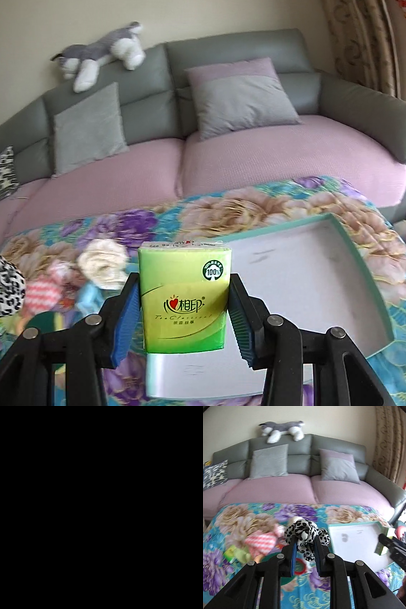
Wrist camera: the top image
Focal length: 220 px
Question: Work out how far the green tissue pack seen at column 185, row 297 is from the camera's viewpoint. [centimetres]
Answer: 10.4

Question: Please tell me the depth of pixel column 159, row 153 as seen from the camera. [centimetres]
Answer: 81.6

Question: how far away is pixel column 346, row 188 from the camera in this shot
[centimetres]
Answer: 42.2

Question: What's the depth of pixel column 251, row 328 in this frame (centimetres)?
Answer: 7.3

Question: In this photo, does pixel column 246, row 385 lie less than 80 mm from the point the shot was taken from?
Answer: No.

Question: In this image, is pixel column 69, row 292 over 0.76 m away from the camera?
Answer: No.

